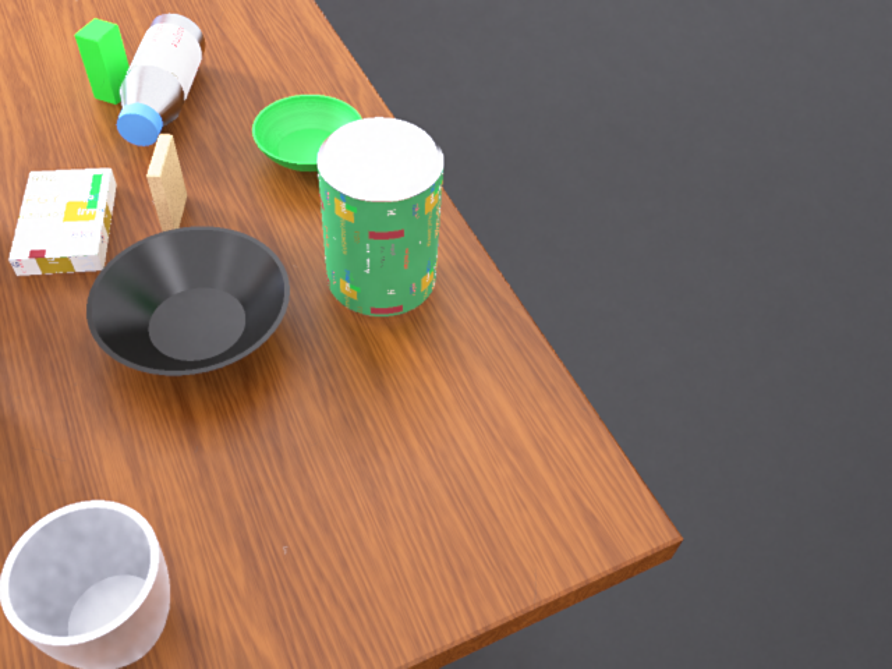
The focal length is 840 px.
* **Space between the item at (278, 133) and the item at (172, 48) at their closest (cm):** 6.5
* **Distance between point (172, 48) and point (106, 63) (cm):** 5.1
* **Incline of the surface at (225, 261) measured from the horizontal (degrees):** 44
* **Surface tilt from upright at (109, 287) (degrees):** 45
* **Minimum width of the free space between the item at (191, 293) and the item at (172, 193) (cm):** 2.6
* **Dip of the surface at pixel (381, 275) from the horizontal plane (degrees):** 90
